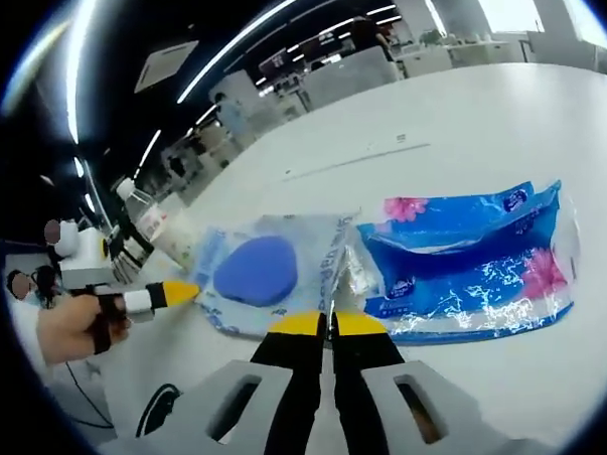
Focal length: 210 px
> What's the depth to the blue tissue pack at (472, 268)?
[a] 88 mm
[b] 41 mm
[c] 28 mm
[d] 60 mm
a
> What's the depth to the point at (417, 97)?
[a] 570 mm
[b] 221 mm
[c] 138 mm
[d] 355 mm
d
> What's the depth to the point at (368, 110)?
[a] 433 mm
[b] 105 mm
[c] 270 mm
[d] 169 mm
a
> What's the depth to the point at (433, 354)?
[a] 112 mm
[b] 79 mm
b
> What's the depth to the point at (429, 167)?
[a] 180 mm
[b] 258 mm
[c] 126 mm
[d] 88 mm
a
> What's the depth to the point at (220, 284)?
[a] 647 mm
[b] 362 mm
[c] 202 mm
c
